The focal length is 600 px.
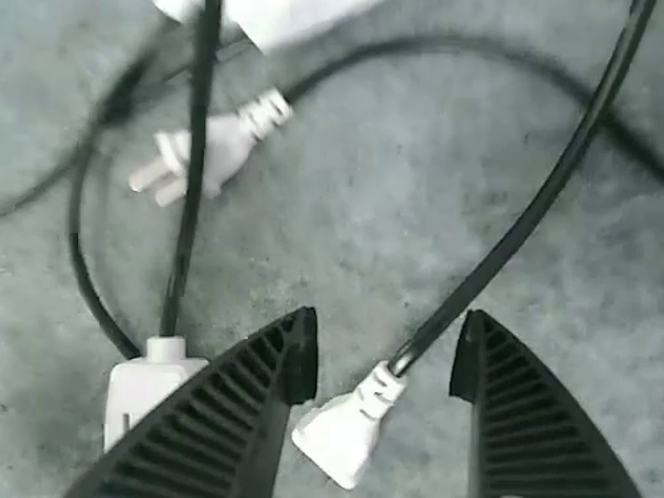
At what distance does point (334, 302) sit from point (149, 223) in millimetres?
72

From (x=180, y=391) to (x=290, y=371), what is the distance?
2.2cm

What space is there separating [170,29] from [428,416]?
153 millimetres

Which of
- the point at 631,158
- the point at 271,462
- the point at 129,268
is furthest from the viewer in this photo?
the point at 129,268

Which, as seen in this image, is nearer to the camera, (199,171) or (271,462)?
(271,462)

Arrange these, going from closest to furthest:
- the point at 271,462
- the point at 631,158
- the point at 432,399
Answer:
the point at 271,462
the point at 631,158
the point at 432,399

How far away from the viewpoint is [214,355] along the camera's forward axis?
0.20 m

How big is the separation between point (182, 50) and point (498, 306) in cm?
13.4

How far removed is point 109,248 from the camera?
8.45 inches

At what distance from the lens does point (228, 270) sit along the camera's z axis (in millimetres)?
200

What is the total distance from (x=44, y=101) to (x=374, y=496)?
179mm

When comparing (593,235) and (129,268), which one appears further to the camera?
(129,268)

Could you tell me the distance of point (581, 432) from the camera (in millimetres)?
92

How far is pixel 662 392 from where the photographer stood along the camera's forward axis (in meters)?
0.16

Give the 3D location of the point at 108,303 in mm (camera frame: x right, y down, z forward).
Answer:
(-78, 19, 215)

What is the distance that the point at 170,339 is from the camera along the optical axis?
0.646ft

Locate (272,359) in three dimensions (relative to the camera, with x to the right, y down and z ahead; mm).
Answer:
(-11, 21, 114)

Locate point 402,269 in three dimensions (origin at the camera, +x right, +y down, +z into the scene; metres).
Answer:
(0.021, 0.006, 0.180)

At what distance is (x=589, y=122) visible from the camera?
16.0 centimetres

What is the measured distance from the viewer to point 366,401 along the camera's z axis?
0.17 metres

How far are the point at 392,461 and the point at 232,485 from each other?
109 mm

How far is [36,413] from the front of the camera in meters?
0.23

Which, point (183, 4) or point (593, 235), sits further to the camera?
point (183, 4)
